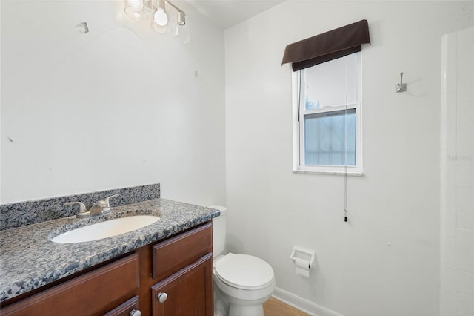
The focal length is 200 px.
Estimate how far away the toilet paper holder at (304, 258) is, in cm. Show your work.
Edges: (290, 255), (315, 261)
Actual size ≈ 20.6 cm
Size in the image = √((315 - 290)² + (261 - 255)²) = 26 px
Distance = focal length × actual size / size in the image = 200 × 20.6 / 26 = 158.5 cm
